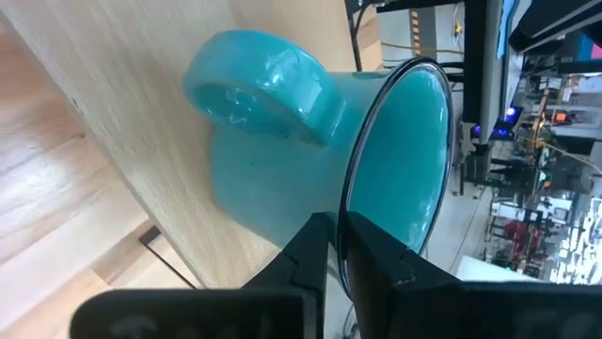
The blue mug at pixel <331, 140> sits 2.9 cm from the gripper's fingertips.
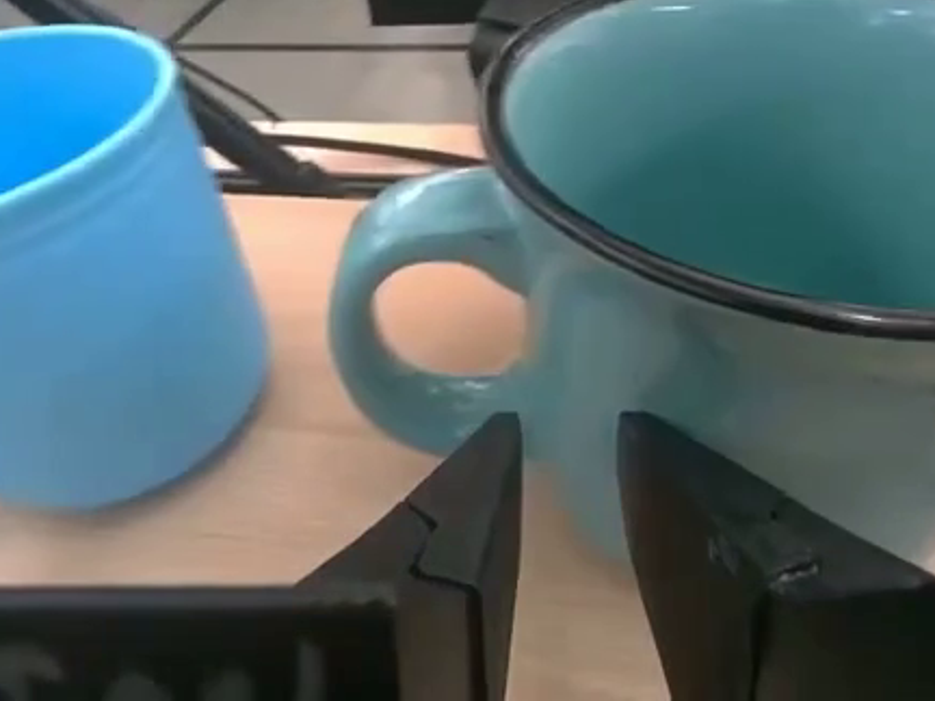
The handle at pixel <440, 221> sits 4.7 cm from the gripper's fingertips.
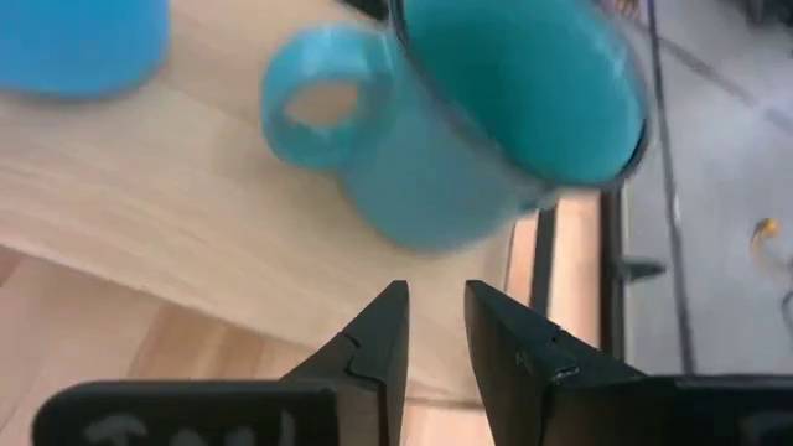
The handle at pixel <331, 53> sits 8.6 cm from the gripper's fingertips.
